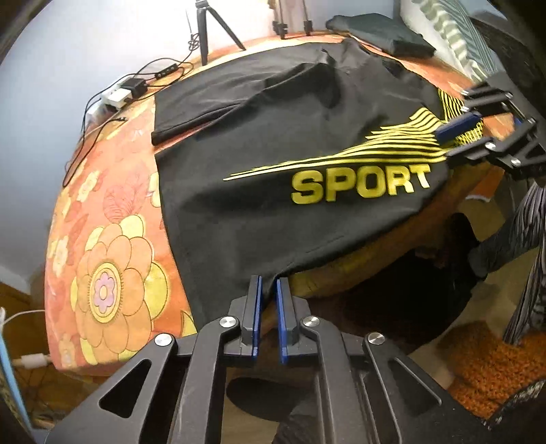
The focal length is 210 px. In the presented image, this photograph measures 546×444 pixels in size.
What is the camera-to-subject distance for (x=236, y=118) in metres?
0.217

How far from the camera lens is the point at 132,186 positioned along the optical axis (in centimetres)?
21.2

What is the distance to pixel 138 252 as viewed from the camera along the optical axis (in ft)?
0.550

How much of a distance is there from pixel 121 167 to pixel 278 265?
26.6 cm

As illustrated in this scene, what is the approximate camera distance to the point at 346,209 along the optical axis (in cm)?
14.5

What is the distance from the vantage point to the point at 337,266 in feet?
0.434

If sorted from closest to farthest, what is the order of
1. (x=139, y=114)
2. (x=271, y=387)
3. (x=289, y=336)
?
(x=289, y=336) → (x=139, y=114) → (x=271, y=387)

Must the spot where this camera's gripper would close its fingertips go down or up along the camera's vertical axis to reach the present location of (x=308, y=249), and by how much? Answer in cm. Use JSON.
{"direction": "up", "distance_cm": 1.9}

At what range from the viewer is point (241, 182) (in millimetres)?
161

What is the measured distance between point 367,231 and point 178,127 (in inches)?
9.61

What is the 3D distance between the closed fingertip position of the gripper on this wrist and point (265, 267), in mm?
11

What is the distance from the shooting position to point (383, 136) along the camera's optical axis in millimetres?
165

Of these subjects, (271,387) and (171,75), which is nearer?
(271,387)

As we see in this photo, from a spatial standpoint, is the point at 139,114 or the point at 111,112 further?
the point at 111,112

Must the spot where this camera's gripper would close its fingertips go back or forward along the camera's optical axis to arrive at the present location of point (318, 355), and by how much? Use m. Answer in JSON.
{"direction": "back", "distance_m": 0.069}

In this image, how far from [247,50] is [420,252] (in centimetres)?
64.8

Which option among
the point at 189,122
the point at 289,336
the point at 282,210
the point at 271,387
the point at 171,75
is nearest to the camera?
the point at 289,336

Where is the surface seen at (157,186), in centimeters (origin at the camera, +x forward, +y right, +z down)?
(20.0, -12.1, -4.3)

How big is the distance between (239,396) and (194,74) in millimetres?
684

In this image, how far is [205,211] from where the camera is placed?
0.166m

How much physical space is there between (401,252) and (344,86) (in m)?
0.209

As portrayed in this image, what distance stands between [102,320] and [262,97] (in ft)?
0.997

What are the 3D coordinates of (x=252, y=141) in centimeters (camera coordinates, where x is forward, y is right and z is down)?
(19.8, -1.7, -8.5)

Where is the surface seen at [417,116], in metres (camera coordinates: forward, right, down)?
(0.167, 0.166, -0.122)

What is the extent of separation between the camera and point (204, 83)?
11.53 inches

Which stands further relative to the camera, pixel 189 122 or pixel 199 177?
pixel 189 122

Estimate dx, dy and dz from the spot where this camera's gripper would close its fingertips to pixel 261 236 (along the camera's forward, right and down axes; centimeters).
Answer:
(1.9, -0.5, -2.8)
